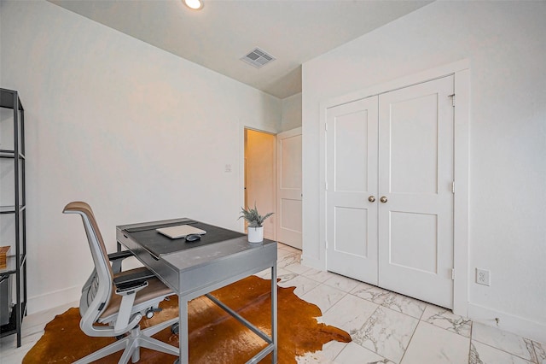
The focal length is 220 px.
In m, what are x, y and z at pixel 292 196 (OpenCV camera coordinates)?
(0.34, 0.26, 3.91)

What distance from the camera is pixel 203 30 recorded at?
2389 millimetres

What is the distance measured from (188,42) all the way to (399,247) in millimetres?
3250

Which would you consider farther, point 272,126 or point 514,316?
point 272,126

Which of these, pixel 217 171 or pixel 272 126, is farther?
pixel 272 126

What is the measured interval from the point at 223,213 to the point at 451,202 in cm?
272

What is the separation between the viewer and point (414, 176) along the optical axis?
2168mm

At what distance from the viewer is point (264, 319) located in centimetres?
185

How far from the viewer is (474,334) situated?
1662 mm

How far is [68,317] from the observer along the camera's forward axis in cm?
189

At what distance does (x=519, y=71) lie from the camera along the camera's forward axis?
1.68m

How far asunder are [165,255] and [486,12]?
2.94 meters

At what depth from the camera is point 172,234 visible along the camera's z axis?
1.56 m

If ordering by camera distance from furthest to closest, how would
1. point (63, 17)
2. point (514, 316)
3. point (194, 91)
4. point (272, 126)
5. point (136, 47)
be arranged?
point (272, 126), point (194, 91), point (136, 47), point (63, 17), point (514, 316)

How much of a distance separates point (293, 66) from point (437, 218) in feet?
8.26

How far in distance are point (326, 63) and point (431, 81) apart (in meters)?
1.21

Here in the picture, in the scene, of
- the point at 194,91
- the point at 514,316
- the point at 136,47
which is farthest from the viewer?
the point at 194,91

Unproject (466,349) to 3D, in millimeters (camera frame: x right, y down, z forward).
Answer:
(1313, 1139, 1508)

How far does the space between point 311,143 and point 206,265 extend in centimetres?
226

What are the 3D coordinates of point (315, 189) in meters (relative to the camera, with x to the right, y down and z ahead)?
(0.56, 0.10, 2.93)

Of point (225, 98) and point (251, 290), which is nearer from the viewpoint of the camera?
point (251, 290)

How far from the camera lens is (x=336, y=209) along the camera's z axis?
2738 millimetres

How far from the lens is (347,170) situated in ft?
8.63
